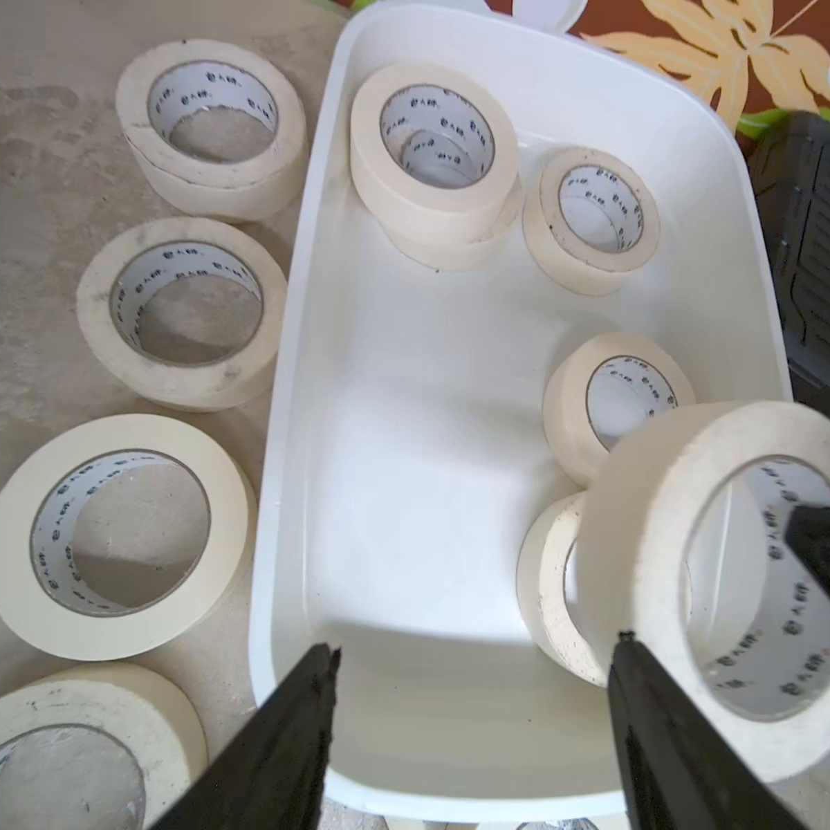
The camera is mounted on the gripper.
Input: Say whether the art tape roll at <80, 626> is less than 44 centimetres from the pincer tips.
Output: yes
Input: How long is a straight line from the fingertips to the smooth white plastic tub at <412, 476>?
Output: 23.4 centimetres
